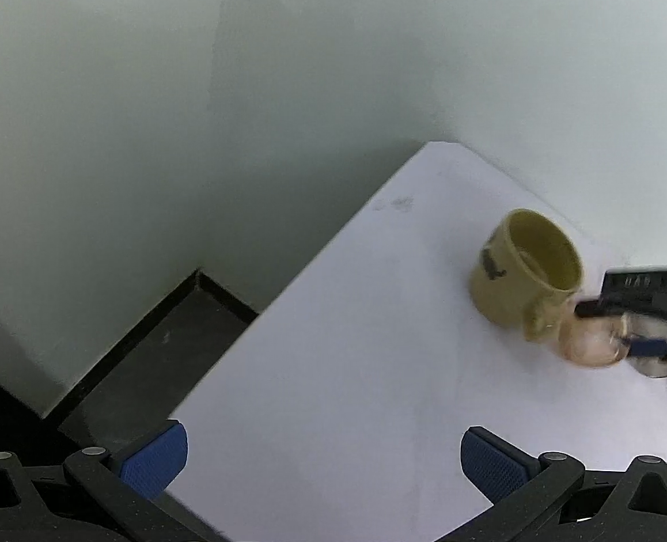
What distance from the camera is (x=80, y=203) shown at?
1.903ft

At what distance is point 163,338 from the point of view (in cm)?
102.0

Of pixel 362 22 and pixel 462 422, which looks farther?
pixel 362 22

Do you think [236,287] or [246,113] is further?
[236,287]

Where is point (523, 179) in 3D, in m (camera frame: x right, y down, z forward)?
(0.256, -0.129, 0.535)

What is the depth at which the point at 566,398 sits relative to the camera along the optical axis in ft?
1.169

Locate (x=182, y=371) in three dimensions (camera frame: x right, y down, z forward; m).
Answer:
(-0.371, 0.241, 0.994)

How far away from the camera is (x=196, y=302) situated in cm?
109.9

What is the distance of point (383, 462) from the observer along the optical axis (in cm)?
28.8

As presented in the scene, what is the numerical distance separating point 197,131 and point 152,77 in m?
0.174

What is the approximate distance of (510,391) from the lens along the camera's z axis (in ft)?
1.138

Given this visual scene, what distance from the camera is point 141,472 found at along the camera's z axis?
0.095 m

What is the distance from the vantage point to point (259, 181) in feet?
2.669

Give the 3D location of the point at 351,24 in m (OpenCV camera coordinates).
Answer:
(0.028, -0.339, 0.521)

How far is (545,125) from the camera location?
0.472 m

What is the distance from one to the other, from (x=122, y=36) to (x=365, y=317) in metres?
0.473

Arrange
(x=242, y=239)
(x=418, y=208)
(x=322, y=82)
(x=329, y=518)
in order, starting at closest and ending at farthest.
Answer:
(x=329, y=518)
(x=418, y=208)
(x=322, y=82)
(x=242, y=239)

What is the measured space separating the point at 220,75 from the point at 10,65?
0.389 meters

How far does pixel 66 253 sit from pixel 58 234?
0.049 metres

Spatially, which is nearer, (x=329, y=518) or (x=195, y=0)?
(x=329, y=518)

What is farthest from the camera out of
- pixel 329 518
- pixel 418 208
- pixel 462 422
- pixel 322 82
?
pixel 322 82

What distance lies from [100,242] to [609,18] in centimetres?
80.6

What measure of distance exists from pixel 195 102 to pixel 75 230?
0.291 m
